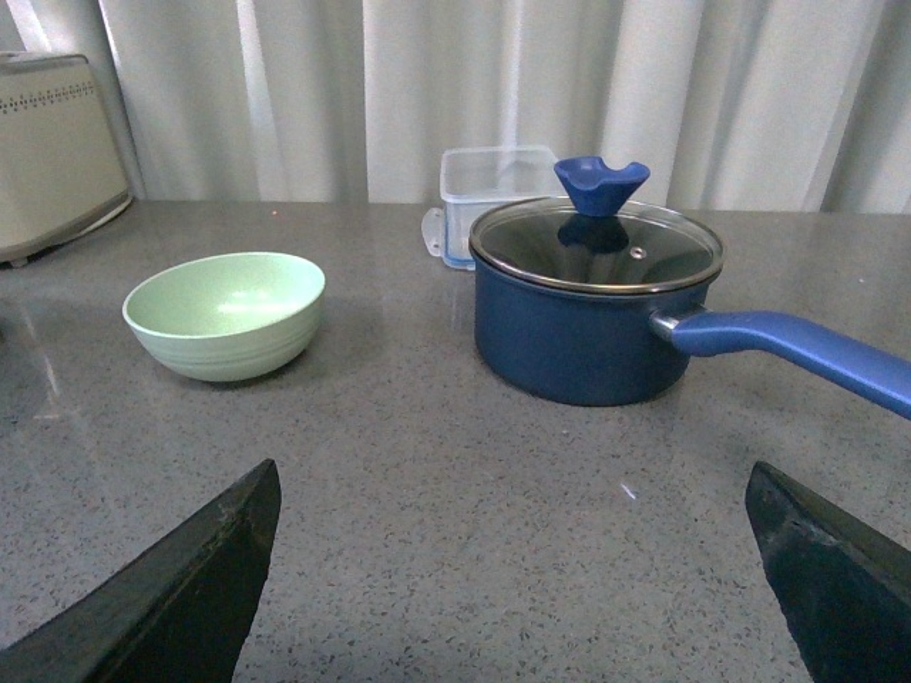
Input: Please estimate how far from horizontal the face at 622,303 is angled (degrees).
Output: 84 degrees.
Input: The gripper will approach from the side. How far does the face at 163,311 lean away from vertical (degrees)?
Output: 23 degrees.
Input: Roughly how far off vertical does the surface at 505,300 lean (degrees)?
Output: 6 degrees.
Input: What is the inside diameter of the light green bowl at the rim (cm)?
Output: 12.8 cm.
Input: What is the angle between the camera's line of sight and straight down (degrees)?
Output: 59 degrees.
